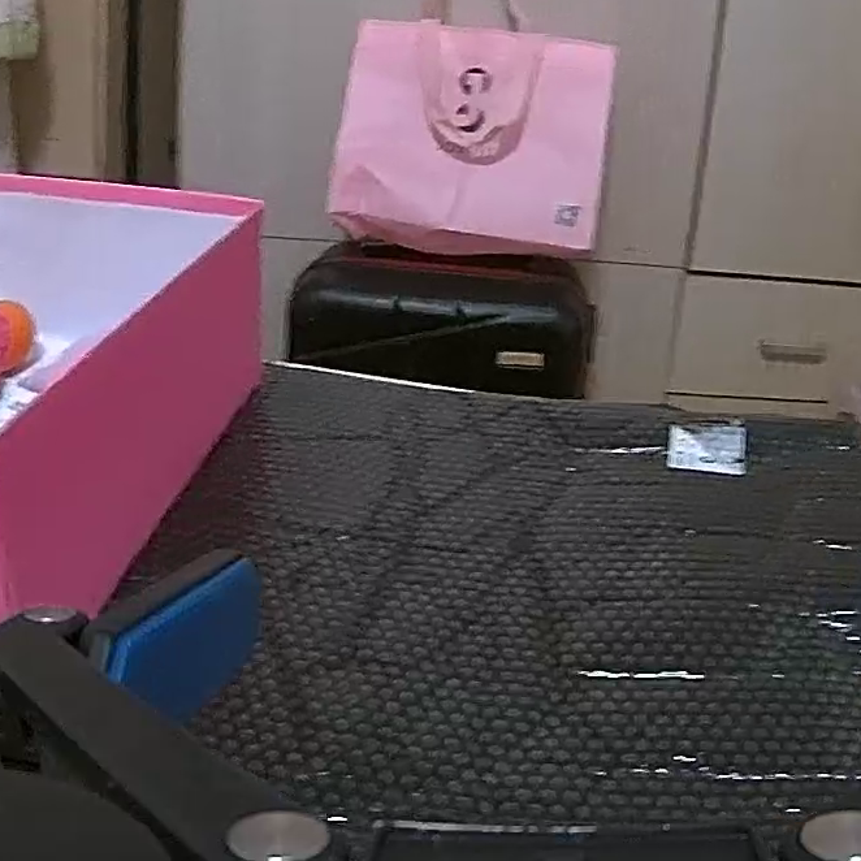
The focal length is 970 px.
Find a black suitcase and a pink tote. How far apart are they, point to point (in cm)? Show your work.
Black suitcase: pixel (507, 327), depth ≈ 107.7 cm
Pink tote: pixel (471, 133), depth ≈ 109.9 cm
Offset in the image plane ≈ 22.8 cm
Depth offset = 109.9 - 107.7 = 2.2 cm
Total distance = √(offset in the image plane² + depth offset²) = √(22.8² + 2.2²) = 22.9 cm
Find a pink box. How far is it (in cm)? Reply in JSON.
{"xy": [38, 515], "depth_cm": 29.4}
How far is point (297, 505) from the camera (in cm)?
44.4
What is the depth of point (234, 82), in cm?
116.5
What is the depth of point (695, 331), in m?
1.344
